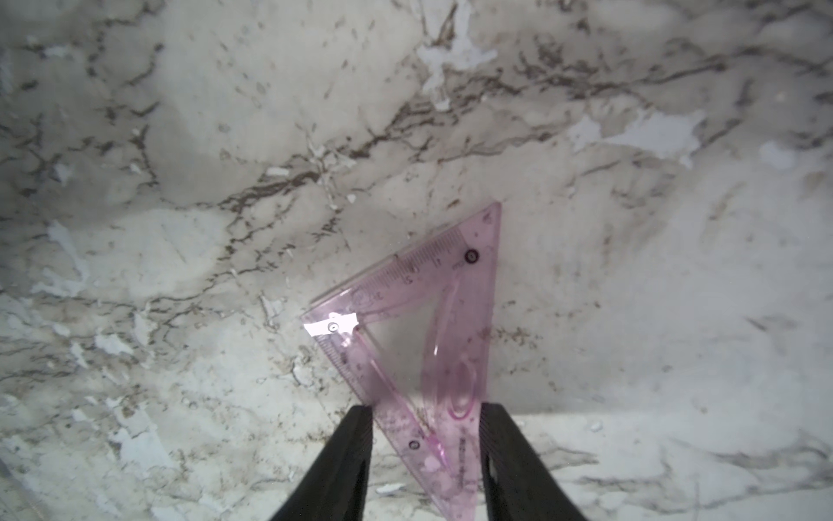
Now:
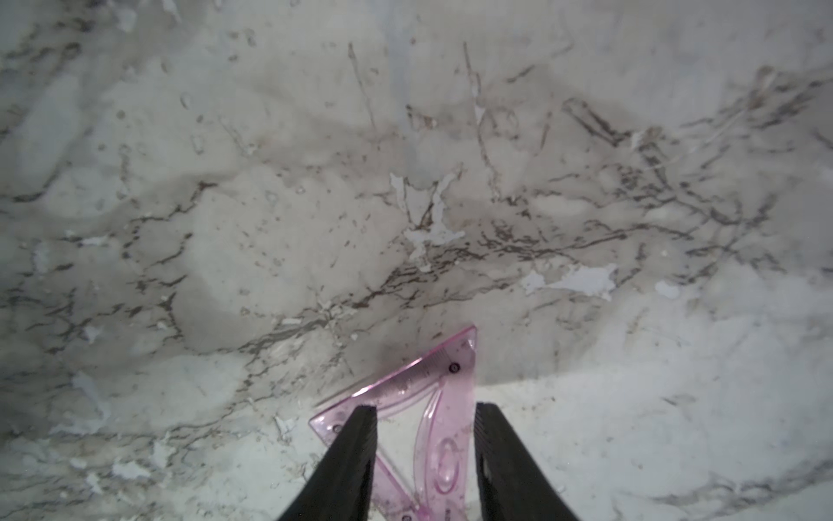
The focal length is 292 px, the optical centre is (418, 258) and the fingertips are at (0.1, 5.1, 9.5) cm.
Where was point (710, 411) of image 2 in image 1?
[813, 344]
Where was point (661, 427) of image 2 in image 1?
[740, 359]
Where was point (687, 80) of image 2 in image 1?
out of view
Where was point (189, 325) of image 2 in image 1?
[164, 169]
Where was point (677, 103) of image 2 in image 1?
out of view
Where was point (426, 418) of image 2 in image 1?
[435, 317]
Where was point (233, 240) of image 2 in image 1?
[210, 55]
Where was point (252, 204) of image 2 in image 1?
[230, 4]
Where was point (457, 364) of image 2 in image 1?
[475, 252]
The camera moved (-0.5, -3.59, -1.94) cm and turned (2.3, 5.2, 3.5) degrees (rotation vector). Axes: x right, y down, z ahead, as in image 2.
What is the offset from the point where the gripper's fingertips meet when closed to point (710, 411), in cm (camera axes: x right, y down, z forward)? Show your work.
Match in image 1: (813, 344)
Lens distortion: small
With the camera's turn undone = (813, 344) rotated by (-2.3, -5.2, -3.5) degrees = (754, 326)
Disparity in y = 326 - 411 = -85 px
Pixels from centre = 326 - 258 = 68 px
Depth = (focal length * move down - pixels from centre * move ahead) / disparity = (292 * (-3.59) - 68 * (-1.94)) / (-85) = (-1048.28 - (-131.92)) / (-85) = -916.36 / (-85) = 10.8 cm
Right of the camera: about 10.8 cm
Down from the camera: about 5.3 cm
From the fingertips = (right, down, depth) - fingertips = (10.8, 5.3, 10.8) - (0.1, 5.1, 9.5) = (10.7, 0.2, 1.3) cm
Between the fingers? no
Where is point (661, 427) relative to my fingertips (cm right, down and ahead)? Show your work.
Match in image 1: (740, 359)
Lens distortion: small, but non-square pixels can throw off triangulation
Depth by eye: about 11.7 cm
Right of the camera: about 9.8 cm
Down from the camera: about 6.3 cm
From the fingertips = (right, down, depth) - fingertips = (9.8, 6.3, 11.7) - (0.1, 5.1, 9.5) = (9.7, 1.2, 2.2) cm
Between the fingers? no
